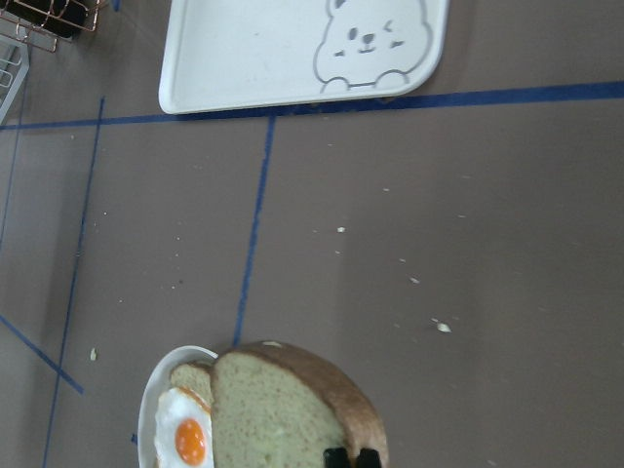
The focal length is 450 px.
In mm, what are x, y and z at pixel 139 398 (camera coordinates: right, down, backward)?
(-207, 198, -538)

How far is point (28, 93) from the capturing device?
0.960 m

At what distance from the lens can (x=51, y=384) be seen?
0.715 m

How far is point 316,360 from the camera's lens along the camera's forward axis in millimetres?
174

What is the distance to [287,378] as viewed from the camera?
16.5 cm

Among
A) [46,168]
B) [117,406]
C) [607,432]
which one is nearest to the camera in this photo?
[607,432]

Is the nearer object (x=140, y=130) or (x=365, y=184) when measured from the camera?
(x=365, y=184)

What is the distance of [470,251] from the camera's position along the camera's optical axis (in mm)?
300

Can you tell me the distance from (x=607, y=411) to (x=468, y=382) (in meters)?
0.077

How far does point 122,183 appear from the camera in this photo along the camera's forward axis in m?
0.637

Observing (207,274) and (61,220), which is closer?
(207,274)

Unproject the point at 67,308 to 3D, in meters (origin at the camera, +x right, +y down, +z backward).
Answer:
(-0.385, 0.119, -0.706)

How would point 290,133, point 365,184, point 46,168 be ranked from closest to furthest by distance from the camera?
point 365,184, point 290,133, point 46,168

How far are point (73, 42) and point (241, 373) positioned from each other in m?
0.855

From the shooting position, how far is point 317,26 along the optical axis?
16.28 inches

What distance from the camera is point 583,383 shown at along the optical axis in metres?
0.251

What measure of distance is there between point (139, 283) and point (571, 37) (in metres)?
0.515

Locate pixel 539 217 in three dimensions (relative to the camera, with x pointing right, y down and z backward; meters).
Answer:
(0.138, -0.009, -0.275)

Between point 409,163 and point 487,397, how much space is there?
169 mm

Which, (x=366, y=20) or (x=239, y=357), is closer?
(x=239, y=357)

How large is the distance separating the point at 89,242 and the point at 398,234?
0.531 meters

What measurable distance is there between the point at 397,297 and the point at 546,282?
0.102m

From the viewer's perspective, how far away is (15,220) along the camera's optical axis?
92.6 centimetres
